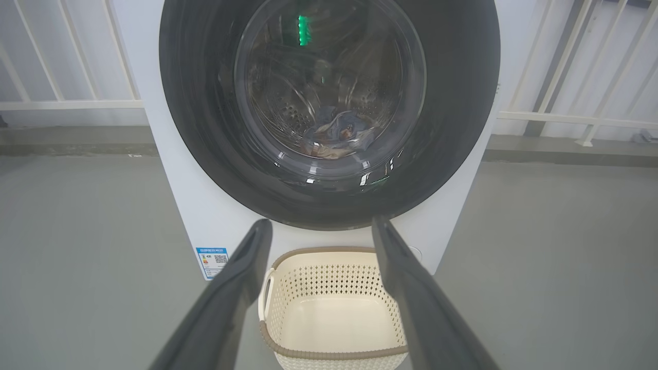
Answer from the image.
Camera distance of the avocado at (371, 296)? I can't find the avocado in this picture.
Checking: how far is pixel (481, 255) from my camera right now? I'd estimate 720 mm.
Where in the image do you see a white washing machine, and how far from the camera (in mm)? (205, 206), 485 mm
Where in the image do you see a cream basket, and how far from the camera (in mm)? (333, 318), 551 mm
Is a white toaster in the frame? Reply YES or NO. NO
